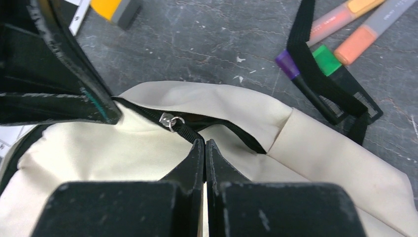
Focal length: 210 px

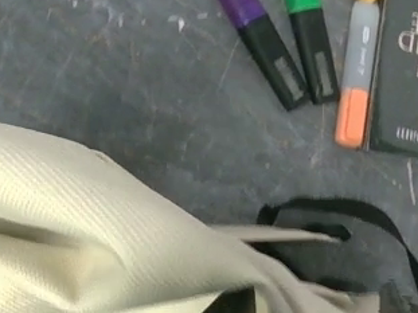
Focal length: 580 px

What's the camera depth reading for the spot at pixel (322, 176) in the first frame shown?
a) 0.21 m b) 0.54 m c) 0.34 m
a)
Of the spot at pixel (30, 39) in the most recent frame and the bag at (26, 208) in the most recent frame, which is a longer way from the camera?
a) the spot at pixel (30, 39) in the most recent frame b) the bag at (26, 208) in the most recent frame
a)
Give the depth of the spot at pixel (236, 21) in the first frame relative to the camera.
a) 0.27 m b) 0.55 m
a)
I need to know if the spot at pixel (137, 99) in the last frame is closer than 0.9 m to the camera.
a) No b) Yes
b)
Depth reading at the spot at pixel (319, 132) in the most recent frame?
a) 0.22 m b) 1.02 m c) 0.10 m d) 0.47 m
d)
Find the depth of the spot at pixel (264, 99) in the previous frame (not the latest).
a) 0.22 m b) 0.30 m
a)
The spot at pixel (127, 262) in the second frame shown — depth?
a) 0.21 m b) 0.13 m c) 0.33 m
b)
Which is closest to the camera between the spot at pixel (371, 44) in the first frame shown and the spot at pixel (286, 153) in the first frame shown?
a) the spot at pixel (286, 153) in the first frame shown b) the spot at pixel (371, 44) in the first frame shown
a)
